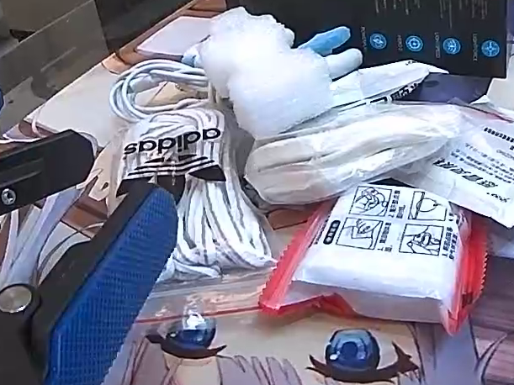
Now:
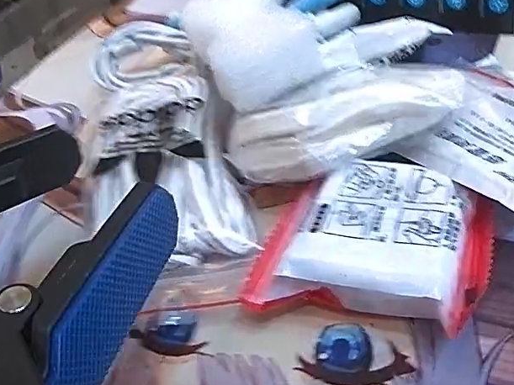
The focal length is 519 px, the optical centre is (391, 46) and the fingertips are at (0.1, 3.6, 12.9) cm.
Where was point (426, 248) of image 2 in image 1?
[428, 257]
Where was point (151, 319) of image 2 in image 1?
[172, 325]
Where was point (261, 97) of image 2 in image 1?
[277, 128]
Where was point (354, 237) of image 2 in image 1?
[363, 248]
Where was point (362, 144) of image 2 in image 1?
[368, 169]
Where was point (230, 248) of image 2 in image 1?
[248, 261]
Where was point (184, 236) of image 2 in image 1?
[205, 250]
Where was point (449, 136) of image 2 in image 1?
[446, 165]
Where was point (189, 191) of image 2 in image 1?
[209, 210]
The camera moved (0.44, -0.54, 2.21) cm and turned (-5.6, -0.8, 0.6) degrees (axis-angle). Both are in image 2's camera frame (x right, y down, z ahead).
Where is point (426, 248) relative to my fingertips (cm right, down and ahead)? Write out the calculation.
Same point in image 1: (428, 257)
Lens distortion: significant, but it mostly cancels in the depth
Corrected for the turn = (428, 257) rotated by (5.6, 0.8, -0.6) degrees = (436, 200)
Disparity in y = 200 − 248 = -48 px
Pixels from centre = 200 − 46 = 154 px
Depth = (focal length × move down − pixels from centre × move ahead) ÷ disparity = (519 × (-0.54) − 154 × 2.21) ÷ (-48) = (-280.26 − 340.34) ÷ (-48) = -620.6 ÷ (-48) = 12.9 cm
Right of the camera ≈ 0.9 cm
Down from the camera ≈ 5.3 cm
From the fingertips = (right, down, depth) − fingertips = (0.9, 5.3, 12.9) − (0.1, 3.6, 12.9) = (0.8, 1.7, 0.0) cm
Would closing now pinch that exact spot? maybe
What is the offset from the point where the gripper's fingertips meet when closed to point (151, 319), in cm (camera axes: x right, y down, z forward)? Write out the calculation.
Same point in image 1: (172, 325)
Lens distortion: significant, but it mostly cancels in the depth
Corrected for the turn = (172, 325) rotated by (5.6, 0.8, -0.6) degrees = (193, 263)
Disparity in y = 263 − 319 = -56 px
Pixels from centre = 263 − 46 = 217 px
Depth = (focal length × move down − pixels from centre × move ahead) ÷ disparity = (519 × (-0.54) − 217 × 2.21) ÷ (-56) = (-280.26 − 479.57) ÷ (-56) = -759.83 ÷ (-56) = 13.6 cm
Right of the camera ≈ -7.7 cm
Down from the camera ≈ 8.8 cm
From the fingertips = (right, down, depth) − fingertips = (-7.7, 8.8, 13.6) − (0.1, 3.6, 12.9) = (-7.8, 5.2, 0.7) cm
Would closing now pinch that exact spot? no
